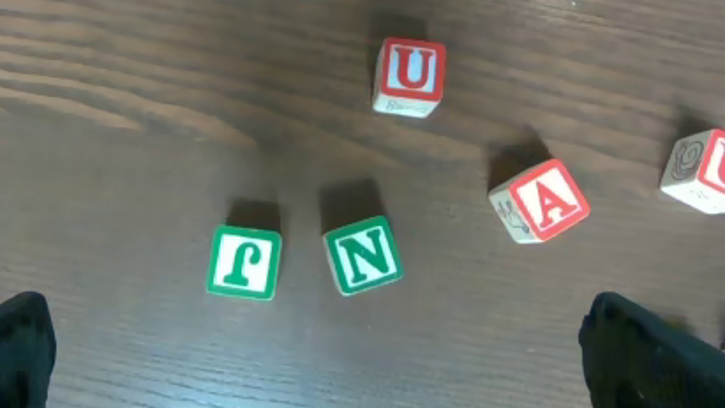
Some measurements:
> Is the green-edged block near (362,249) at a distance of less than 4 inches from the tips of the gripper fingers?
No
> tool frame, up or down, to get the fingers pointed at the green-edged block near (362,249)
Down
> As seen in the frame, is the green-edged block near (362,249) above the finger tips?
Yes
